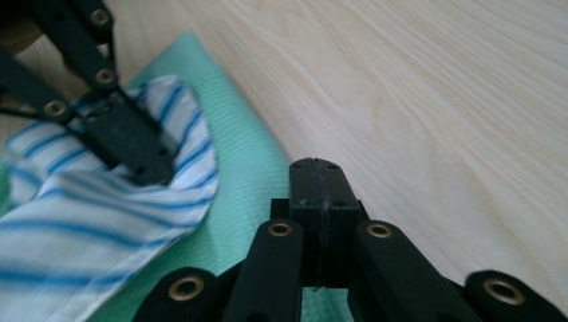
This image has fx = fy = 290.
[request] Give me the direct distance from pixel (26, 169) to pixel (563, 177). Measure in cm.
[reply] approx 23 cm
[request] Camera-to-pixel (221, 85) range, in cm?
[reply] Maybe 16 cm.
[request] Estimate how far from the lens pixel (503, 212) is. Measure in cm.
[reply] Approximately 13 cm.
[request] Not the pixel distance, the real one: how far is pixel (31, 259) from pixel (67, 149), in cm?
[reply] I'd say 4 cm.
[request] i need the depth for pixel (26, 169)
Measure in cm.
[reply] I'd estimate 12 cm.
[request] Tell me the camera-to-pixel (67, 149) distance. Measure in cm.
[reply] About 11 cm.
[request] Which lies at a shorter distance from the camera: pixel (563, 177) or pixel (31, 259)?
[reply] Going with pixel (31, 259).
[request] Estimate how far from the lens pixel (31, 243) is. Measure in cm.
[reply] That's 9 cm.
